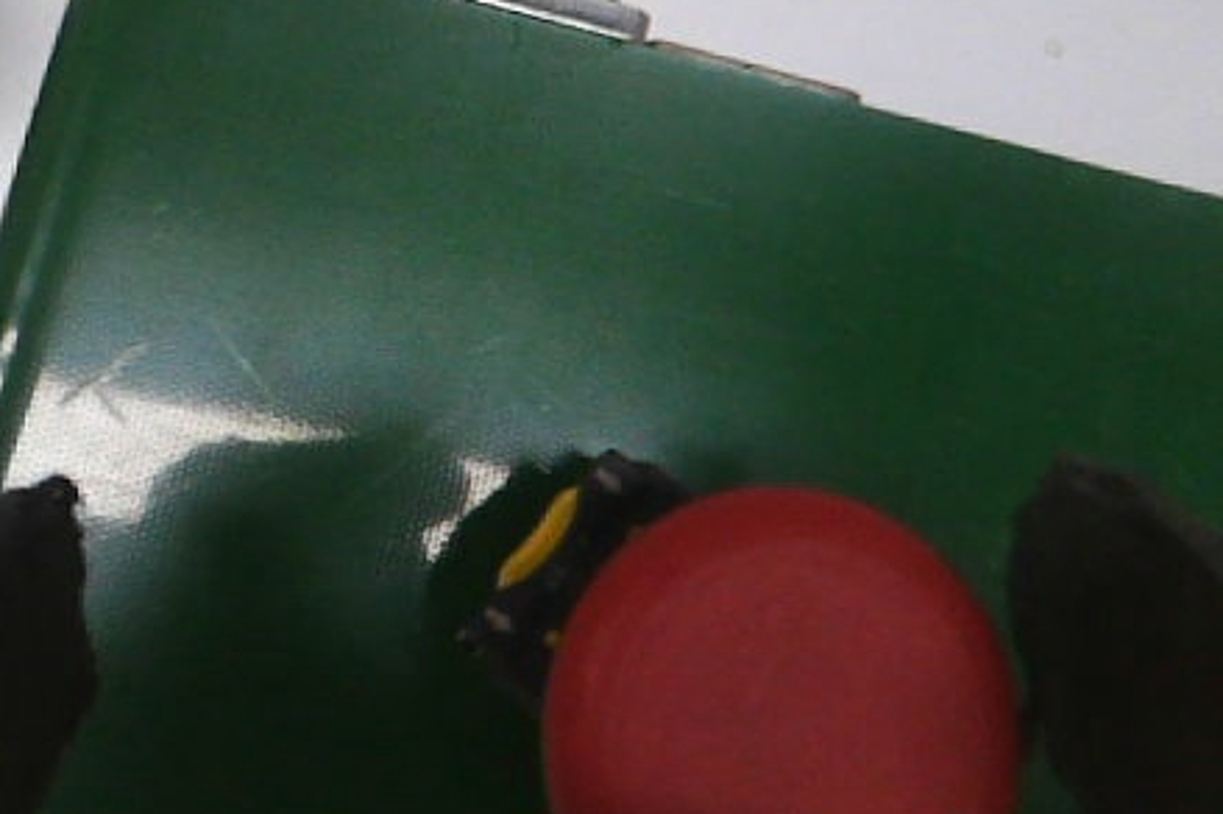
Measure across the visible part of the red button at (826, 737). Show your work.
Real span ≈ 4.1 cm
Edge pixels: (544, 737), (1018, 737)
Span in pixels = 1018 − 544 = 474 px
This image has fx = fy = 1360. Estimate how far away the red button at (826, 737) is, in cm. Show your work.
Distance from the camera = focal length × real span / span in pixels = 1360 × 4.1 / 474 = 11.8 cm
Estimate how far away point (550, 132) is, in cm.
19.0
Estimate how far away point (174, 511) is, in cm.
17.5
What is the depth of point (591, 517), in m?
0.167
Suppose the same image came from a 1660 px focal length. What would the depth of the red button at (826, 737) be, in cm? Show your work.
Distance from the camera = focal length × real span / span in pixels = 1660 × 4.1 / 474 = 14.4 cm
